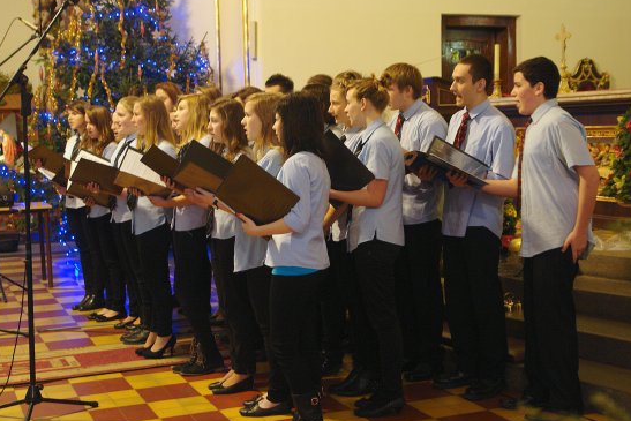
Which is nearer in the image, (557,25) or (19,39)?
(557,25)

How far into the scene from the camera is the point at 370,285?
14.0 feet

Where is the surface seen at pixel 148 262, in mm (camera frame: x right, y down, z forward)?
(-1025, 318, 5543)

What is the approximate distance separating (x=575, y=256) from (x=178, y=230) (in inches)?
88.5

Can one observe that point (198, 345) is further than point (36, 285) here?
No

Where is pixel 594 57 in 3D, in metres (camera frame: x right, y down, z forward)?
(3.21, -1.77, 10.35)

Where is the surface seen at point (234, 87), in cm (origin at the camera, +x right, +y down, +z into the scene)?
(-86, -132, 967)

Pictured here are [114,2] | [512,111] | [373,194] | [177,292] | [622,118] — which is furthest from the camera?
[114,2]

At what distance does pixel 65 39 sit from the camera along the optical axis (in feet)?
32.6

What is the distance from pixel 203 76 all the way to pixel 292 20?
134 centimetres

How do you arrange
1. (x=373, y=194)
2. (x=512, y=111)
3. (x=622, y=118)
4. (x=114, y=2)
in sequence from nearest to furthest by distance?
(x=373, y=194)
(x=622, y=118)
(x=512, y=111)
(x=114, y=2)

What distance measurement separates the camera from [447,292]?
474cm

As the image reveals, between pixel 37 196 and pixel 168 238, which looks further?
pixel 37 196

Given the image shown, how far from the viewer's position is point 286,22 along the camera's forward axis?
29.7ft

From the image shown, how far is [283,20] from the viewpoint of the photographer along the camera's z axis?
9043mm

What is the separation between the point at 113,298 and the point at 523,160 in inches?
154

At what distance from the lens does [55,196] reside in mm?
10515

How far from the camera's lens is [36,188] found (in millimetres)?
10549

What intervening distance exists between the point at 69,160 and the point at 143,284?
1433 millimetres

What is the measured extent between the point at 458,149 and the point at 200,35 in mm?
6719

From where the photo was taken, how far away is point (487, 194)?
4.48 meters

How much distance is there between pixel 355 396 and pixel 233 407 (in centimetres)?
64

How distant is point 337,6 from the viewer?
9.27 meters
